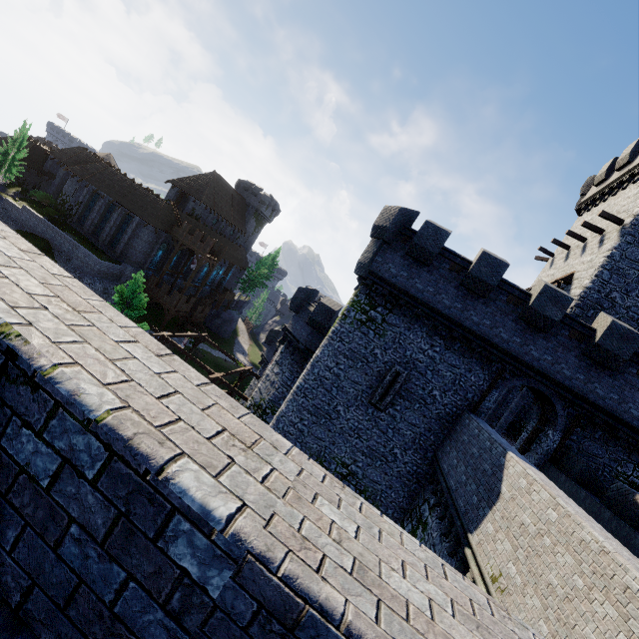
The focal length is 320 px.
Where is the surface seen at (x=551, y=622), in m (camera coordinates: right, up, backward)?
(4.00, -5.23, -5.51)

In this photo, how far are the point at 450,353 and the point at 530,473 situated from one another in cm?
798

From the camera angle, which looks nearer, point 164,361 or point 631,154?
point 164,361

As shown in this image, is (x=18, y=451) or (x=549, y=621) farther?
(x=549, y=621)

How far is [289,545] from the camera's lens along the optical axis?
1.39m

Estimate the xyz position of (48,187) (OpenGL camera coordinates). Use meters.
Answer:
(-39.90, 19.47, -47.03)

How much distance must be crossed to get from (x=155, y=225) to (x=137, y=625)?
44507mm

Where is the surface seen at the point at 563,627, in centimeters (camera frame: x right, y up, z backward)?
(404, -509, -528)

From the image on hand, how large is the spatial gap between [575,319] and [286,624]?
17.6 m

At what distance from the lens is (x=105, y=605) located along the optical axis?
4.61ft

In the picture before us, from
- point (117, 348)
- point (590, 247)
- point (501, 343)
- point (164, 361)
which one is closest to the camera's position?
point (117, 348)

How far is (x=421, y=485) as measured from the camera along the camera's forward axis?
625 inches

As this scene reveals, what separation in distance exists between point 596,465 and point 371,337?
11470 millimetres

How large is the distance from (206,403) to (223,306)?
6239 cm

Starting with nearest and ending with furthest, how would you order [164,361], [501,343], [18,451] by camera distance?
[18,451] < [164,361] < [501,343]

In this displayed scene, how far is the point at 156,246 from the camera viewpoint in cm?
4128

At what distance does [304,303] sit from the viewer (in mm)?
23250

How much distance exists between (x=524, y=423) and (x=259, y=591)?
36.3 m

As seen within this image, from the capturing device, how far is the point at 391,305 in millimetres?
16578

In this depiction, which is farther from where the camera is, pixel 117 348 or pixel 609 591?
pixel 609 591

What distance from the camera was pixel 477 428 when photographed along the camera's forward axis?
12.8 metres

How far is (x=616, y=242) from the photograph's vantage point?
18750mm

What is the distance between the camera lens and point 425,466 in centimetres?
1587
